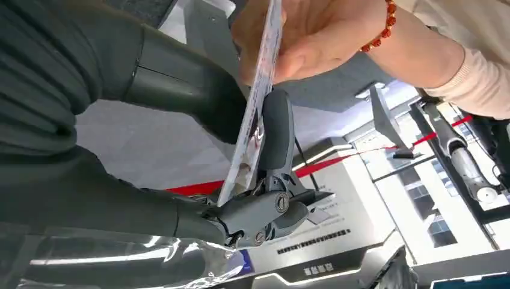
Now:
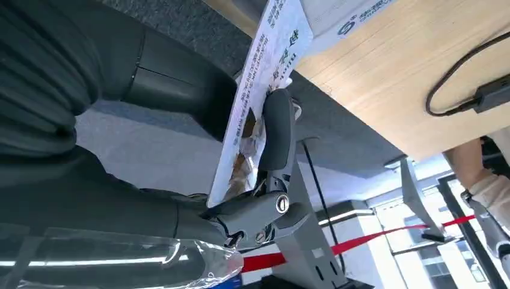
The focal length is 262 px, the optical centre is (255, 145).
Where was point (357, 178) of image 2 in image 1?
[331, 113]
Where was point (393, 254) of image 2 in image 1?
[373, 181]
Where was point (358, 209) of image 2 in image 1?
[337, 145]
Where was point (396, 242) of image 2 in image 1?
[375, 170]
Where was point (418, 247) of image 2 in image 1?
[397, 170]
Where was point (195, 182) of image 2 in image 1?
[167, 138]
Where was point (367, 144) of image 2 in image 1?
[334, 75]
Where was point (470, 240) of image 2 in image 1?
[440, 156]
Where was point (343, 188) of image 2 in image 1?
[320, 127]
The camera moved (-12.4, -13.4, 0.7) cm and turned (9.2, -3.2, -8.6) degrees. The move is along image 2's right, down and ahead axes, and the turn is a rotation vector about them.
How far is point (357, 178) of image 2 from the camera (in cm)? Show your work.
In image 1: (331, 113)
Lens distortion: small
With the camera's turn undone = (331, 113) rotated by (-9.2, 3.2, 8.6) degrees = (348, 168)
Parallax in y = 168 - 178 = -10 px
Pixels from centre = 168 - 145 = 23 px
Depth = (focal length × move down - pixels from centre × move ahead) / parallax = (262 × (-13.4) - 23 × 0.7) / (-10) = (-3510.8 - 16.1) / (-10) = -3526.9 / (-10) = 352.7 cm
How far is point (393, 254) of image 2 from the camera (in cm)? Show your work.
In image 1: (373, 181)
Lens distortion: small
With the camera's turn undone = (373, 181) rotated by (-9.2, 3.2, 8.6) degrees = (386, 247)
Parallax in x = 386 - 393 = -7 px, too small to triangulate
Depth ≈ 453.1 cm
